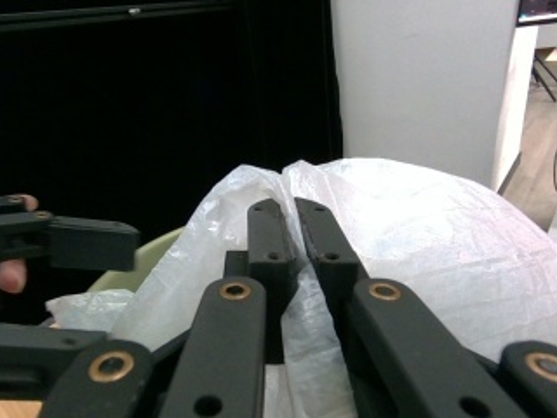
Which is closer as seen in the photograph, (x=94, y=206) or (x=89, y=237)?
(x=89, y=237)

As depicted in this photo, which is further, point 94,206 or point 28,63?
point 94,206

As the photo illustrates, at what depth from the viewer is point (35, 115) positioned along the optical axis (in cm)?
102.4

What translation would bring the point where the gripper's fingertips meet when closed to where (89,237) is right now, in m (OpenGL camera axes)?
(-0.092, -0.008, -0.064)

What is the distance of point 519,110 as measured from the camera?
2.02 m

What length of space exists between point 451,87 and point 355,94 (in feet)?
1.45

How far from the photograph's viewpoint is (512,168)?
2.16m

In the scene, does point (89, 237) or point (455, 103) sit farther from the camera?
point (455, 103)

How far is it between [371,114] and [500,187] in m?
0.72

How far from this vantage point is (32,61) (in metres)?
0.98

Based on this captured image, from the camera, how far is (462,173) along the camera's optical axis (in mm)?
1815

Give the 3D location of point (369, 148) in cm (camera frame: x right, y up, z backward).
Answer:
(47.5, 31.5, -202.0)

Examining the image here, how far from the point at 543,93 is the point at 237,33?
334.4 centimetres

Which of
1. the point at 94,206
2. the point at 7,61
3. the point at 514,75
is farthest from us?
the point at 514,75

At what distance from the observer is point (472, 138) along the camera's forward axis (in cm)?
173.1

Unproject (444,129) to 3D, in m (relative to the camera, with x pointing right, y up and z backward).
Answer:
(0.755, 0.362, -1.776)

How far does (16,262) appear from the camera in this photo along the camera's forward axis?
0.548ft

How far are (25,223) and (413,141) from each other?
1.91 metres

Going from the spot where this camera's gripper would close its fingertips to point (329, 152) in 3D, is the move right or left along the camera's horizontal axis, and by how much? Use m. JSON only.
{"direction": "right", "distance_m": 0.216}

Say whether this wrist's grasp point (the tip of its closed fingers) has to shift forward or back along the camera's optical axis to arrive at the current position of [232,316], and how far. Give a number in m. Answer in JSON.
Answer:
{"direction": "back", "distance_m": 0.046}

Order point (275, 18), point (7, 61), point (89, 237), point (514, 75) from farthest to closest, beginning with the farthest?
point (514, 75)
point (275, 18)
point (7, 61)
point (89, 237)

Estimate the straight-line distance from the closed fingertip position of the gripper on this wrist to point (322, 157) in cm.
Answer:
156.3

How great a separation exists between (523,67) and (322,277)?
219.7 centimetres

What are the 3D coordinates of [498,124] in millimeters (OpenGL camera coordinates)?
(926, 357, -1653)

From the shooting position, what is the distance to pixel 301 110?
160.0cm

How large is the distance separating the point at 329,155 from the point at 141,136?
0.78 metres

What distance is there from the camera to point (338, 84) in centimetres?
196.6
